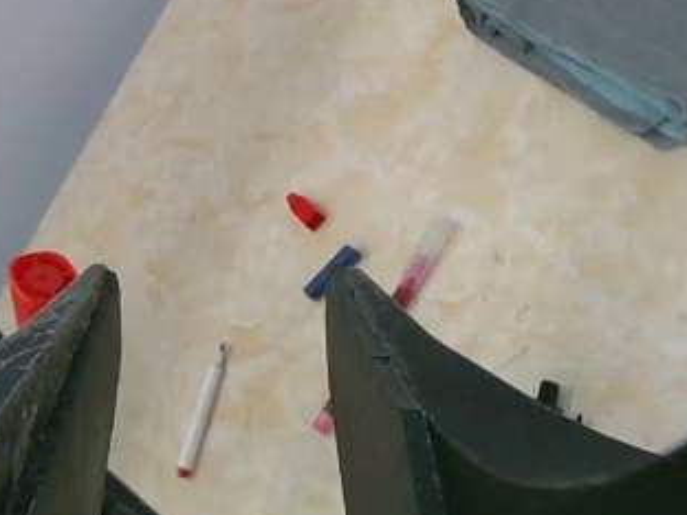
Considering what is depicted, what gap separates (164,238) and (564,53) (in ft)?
1.097

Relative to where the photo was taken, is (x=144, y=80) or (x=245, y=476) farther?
(x=144, y=80)

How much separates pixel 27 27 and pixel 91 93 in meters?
0.097

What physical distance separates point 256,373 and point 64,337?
1.468 feet

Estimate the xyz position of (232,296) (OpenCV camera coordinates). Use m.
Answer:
(-0.077, 0.026, 0.596)

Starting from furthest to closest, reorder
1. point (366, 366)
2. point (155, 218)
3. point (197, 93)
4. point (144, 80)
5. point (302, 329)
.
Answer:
point (144, 80) > point (197, 93) > point (155, 218) > point (302, 329) > point (366, 366)

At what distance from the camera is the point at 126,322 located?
0.649m

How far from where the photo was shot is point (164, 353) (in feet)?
2.004

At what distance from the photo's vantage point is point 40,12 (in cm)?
81.9

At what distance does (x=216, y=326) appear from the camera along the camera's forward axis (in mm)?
591

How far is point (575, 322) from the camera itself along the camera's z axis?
1.461ft

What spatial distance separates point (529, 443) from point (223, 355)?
0.504 metres

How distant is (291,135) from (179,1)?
28.8cm

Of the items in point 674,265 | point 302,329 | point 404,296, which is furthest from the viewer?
point 302,329

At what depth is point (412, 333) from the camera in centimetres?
11.4

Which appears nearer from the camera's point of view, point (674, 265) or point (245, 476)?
point (674, 265)

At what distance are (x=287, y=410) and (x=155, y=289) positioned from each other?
17.8 cm

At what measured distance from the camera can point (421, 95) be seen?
0.579 meters

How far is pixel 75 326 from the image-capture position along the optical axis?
4.47 inches

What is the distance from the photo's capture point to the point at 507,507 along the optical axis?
54 mm

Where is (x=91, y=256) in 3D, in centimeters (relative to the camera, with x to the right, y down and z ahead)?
(-21.4, 0.0, 71.8)

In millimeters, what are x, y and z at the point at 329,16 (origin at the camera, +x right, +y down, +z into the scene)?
(-12, -193, 678)

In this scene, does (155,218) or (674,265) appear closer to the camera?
(674,265)
